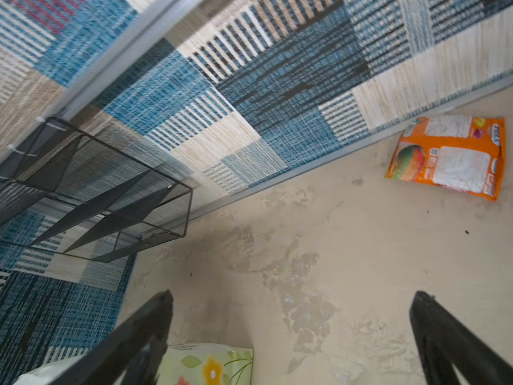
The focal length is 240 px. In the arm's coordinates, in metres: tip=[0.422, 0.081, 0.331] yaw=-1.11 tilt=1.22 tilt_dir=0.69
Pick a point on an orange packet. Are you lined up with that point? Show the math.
Orange packet: pixel (448, 157)
Spot straight below the gripper: (424, 359)
Error right in the image ≈ 0.117 m
Error up in the image ≈ 0.226 m
Image right, in the arm's axes = (cos(yaw), sin(yaw)) = (cos(-1.11), sin(-1.11)) = (0.445, -0.896)
Image up, in the arm's axes = (-sin(yaw), cos(yaw)) = (0.896, 0.445)
Move = error right × image right + error up × image up = 0.117 × (0.445, -0.896) + 0.226 × (0.896, 0.445) = (0.255, -0.004) m
Goal = tip + move = (0.422, 0.081) + (0.255, -0.004) = (0.677, 0.077) m
Length of the move = √(0.255² + (-0.004)²) = 0.255 m
Lined up (within 0.02 m)? 0.255 ≥ 0.02, so no
